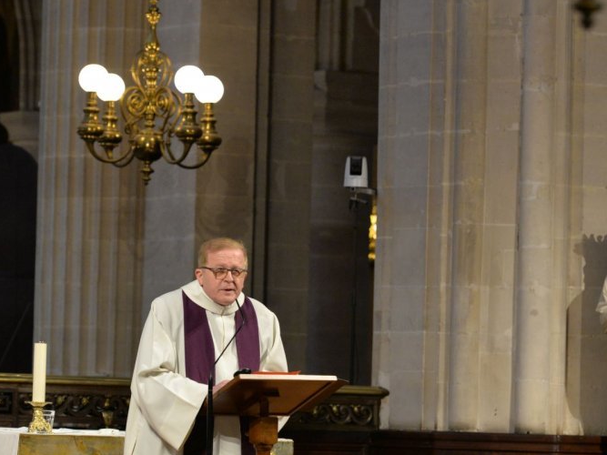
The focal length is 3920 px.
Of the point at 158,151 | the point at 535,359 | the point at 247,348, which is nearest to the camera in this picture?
the point at 247,348

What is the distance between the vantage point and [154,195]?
1145 inches

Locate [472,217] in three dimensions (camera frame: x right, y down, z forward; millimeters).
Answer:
(980, -61, 22673)

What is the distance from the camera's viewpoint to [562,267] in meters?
22.5

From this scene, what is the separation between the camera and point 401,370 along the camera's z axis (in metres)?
23.1

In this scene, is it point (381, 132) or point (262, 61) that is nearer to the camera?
point (381, 132)

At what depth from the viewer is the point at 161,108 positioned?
2686cm

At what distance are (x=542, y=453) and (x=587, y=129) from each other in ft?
6.30

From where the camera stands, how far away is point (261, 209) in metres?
29.5

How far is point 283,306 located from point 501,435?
26.3ft

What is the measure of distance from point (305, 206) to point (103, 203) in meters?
1.73

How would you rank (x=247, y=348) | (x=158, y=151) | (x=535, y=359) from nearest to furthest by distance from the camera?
(x=247, y=348), (x=535, y=359), (x=158, y=151)

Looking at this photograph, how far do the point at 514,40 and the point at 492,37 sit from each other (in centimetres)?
13

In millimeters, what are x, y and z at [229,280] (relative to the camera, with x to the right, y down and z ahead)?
(-298, 215, 15860)

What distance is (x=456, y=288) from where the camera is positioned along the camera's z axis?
74.5 feet

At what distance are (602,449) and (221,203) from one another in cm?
701

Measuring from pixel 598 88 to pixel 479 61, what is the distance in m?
0.71

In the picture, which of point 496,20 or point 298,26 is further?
point 298,26

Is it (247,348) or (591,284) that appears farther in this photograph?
(591,284)

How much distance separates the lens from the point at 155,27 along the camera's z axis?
89.3 feet

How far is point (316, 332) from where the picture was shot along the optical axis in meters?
35.4

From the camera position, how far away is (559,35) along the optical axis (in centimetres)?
2271

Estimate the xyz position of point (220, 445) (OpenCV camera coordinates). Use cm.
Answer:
(-35, 91, 1641)
